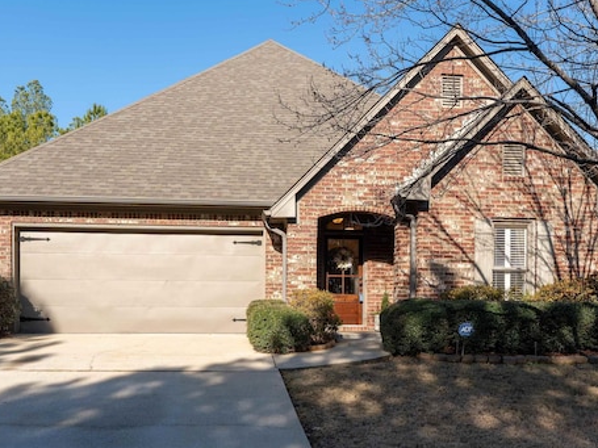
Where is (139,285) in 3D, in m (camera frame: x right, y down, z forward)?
(-3.34, 1.30, 14.08)

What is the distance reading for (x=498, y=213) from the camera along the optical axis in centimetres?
1303

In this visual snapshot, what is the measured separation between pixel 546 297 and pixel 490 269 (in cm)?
123

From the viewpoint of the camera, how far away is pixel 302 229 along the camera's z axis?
13.2m

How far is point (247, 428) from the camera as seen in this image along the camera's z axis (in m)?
6.79

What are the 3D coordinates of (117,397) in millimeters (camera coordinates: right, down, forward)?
(-2156, 2061, 7975)

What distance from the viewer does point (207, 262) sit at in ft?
46.8

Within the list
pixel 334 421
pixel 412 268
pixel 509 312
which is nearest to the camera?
pixel 334 421

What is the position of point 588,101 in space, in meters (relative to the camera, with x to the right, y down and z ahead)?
(3.08, -1.30, 7.16)

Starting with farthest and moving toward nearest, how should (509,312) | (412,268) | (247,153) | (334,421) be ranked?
(247,153) > (412,268) > (509,312) > (334,421)

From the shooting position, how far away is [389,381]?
28.8ft

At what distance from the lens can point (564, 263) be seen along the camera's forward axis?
13.1 metres

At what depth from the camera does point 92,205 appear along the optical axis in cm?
1369

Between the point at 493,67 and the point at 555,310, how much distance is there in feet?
17.0

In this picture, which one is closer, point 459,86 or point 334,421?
point 334,421

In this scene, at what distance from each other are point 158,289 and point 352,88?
24.3ft

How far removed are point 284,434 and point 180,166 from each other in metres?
9.04

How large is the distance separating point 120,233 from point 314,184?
168 inches

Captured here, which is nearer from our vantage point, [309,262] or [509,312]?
[509,312]

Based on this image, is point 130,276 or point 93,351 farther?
point 130,276

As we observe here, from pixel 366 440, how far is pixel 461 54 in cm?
939

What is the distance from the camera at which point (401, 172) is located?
13.5 m

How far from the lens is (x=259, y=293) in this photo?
14266 millimetres
